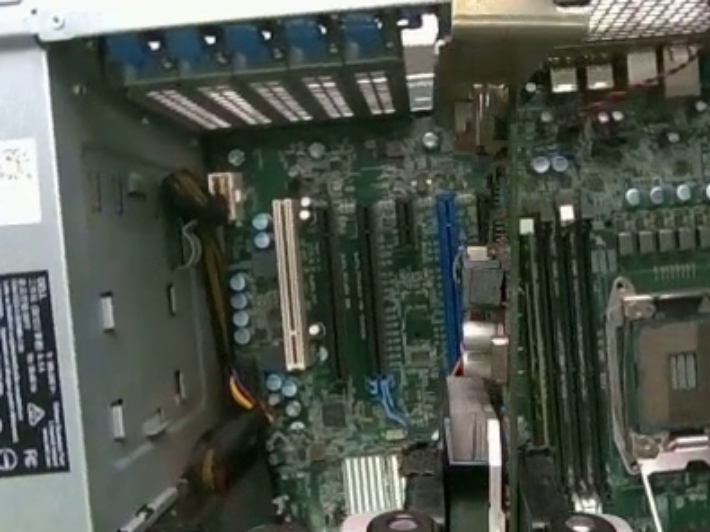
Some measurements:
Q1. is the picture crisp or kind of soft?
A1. kind of soft and grainy

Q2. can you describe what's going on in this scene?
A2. it's a look inside an open desktop computer case, with a green motherboard full of slots, connectors and small components. a metal case wall with labels is on the left, and expansion slot covers with blue tabs run along the top. dark parts, likely the gripper, poke in at the bottom.

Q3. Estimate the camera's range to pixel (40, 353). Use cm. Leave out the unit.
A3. 23.5

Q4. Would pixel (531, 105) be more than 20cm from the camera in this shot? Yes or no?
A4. yes

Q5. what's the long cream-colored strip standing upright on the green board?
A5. an expansion card slot

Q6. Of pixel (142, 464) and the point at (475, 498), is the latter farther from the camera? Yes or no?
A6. no

